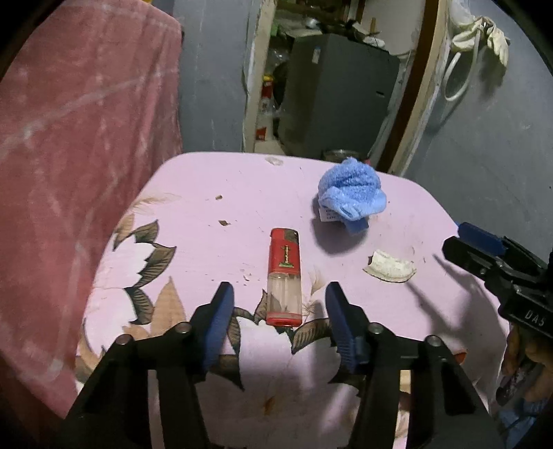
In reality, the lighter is 0.023 m wide.
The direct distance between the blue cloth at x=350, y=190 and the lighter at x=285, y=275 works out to 0.093 m.
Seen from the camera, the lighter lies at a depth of 0.145 m.
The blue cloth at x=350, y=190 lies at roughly 0.175 m from the camera.
